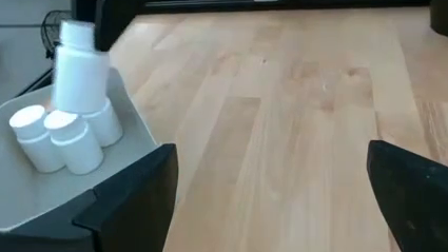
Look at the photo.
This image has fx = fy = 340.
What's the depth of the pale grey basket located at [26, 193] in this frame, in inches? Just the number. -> 13.9
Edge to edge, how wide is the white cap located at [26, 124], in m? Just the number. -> 0.034
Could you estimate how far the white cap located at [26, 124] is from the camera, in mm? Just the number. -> 351
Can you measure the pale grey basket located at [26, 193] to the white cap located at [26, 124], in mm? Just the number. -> 72
